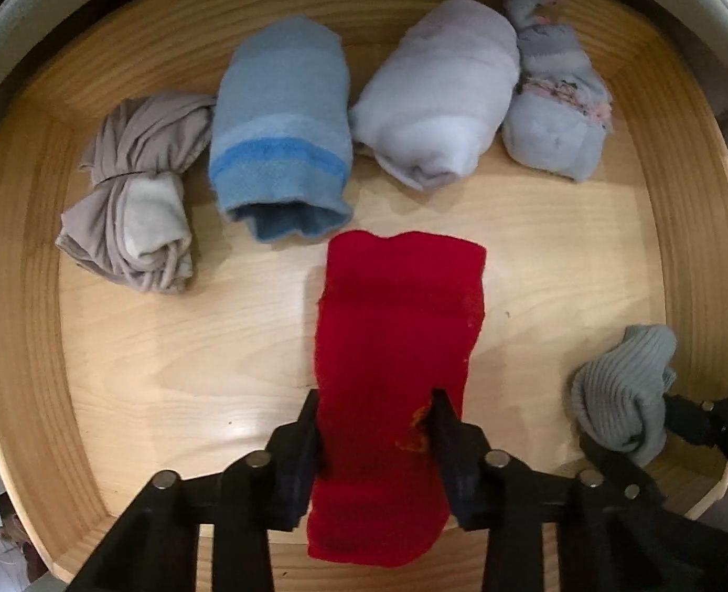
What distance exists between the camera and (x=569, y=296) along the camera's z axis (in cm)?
15.6

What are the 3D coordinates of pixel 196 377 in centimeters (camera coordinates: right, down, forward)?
(-9.7, 4.5, 16.4)

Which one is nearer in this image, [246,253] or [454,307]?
[454,307]

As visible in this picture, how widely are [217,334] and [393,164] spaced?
0.415ft

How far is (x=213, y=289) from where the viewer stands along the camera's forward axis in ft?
0.543

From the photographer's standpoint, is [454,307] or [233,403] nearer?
[454,307]

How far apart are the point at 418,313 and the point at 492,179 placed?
99mm

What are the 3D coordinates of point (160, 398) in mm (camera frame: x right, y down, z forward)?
(-127, 61, 164)

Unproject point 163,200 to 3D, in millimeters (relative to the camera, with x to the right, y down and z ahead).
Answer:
(-99, -48, 132)

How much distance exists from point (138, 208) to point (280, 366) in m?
0.114

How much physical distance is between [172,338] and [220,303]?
0.039 metres

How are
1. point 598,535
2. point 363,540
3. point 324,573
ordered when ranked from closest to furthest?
1. point 598,535
2. point 363,540
3. point 324,573

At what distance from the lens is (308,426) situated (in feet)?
0.316

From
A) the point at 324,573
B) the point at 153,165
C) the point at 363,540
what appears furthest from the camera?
the point at 324,573

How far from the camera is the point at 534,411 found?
155 mm

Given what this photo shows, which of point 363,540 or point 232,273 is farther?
point 232,273

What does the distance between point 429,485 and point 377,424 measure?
32mm

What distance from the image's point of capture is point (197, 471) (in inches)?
6.38

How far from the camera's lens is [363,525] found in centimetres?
9.8

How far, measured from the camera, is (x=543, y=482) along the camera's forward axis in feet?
0.216

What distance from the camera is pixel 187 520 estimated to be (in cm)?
5.7

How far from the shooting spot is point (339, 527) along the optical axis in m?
0.098

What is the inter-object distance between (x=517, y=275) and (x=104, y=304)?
0.260 meters
